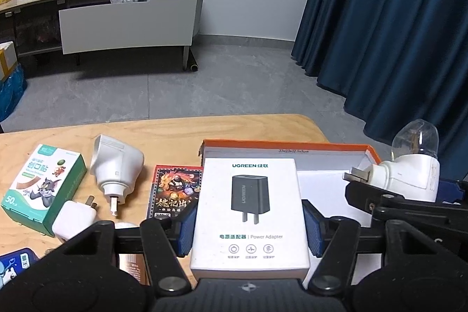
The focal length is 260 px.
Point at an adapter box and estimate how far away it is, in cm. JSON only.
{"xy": [250, 231], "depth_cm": 11.0}
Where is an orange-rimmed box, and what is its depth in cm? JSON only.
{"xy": [322, 163], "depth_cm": 33.6}
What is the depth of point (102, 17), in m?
0.854
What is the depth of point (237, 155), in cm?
30.7
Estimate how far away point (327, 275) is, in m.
0.064
